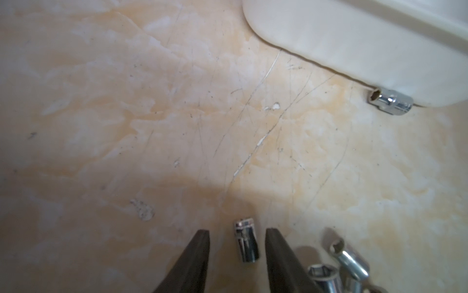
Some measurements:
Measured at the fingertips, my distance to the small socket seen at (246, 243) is 0.8 cm.
